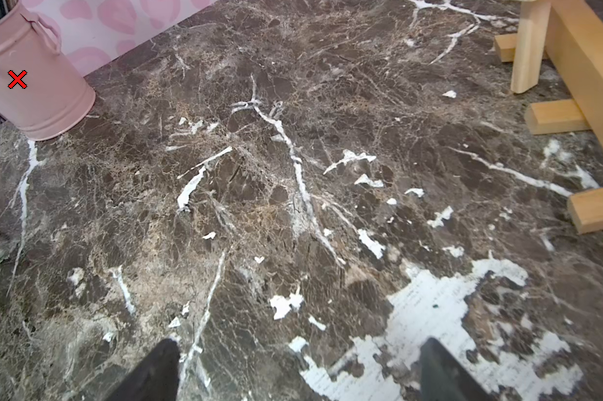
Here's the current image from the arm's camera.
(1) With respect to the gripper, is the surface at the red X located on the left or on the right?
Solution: Left.
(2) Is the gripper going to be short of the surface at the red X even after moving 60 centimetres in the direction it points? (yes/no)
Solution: No.
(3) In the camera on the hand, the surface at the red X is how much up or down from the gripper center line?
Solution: Up 1.8 centimetres.
